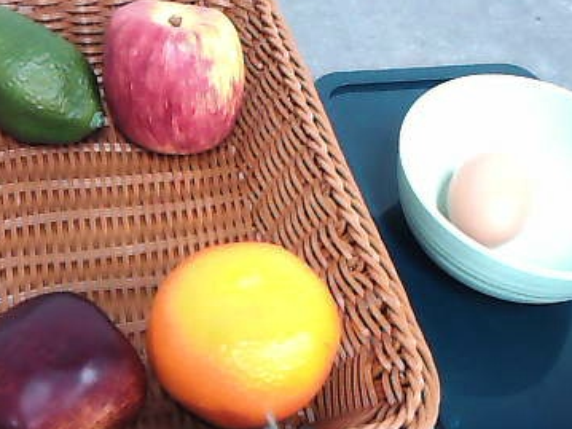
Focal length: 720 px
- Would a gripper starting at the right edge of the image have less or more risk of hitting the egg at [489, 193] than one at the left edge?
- more
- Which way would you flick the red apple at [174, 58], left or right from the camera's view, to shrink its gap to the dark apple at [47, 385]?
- left
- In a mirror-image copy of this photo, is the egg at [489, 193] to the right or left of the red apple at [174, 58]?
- left
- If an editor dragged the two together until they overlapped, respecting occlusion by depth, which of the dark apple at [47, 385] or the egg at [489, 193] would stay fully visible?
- the dark apple
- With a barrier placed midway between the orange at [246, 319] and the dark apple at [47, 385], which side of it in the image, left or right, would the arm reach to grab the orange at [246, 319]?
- right
